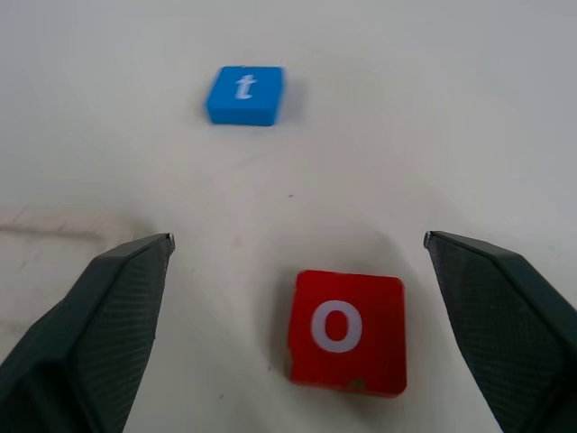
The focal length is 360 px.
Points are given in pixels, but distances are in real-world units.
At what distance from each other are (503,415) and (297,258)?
0.070m

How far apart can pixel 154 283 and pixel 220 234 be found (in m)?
0.044

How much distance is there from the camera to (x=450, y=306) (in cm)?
9.0

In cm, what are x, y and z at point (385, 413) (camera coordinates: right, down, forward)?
(2.7, 5.3, 9.4)

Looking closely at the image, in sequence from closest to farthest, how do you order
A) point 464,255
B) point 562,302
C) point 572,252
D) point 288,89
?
point 562,302 → point 464,255 → point 572,252 → point 288,89

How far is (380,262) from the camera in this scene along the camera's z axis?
118 millimetres

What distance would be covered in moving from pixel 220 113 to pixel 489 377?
13.8 cm

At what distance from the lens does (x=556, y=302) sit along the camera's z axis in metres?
0.062

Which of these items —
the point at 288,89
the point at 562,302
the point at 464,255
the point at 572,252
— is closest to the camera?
the point at 562,302

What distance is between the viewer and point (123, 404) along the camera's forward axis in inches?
2.71

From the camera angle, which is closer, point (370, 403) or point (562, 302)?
point (562, 302)

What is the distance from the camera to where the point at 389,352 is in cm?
9.4

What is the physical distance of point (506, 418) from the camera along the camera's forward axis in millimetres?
68

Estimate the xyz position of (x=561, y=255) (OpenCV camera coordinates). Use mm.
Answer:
(89, 13, 112)

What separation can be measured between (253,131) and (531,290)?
12.5 cm

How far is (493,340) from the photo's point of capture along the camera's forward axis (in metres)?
0.071

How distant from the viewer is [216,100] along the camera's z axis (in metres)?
0.161

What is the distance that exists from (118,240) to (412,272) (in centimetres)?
10.2

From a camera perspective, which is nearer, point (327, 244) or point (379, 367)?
point (379, 367)

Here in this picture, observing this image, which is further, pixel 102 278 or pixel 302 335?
pixel 302 335

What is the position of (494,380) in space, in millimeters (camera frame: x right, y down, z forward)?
(42, 33, 71)

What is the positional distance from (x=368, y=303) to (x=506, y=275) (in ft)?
0.135

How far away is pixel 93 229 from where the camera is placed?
13.0 cm
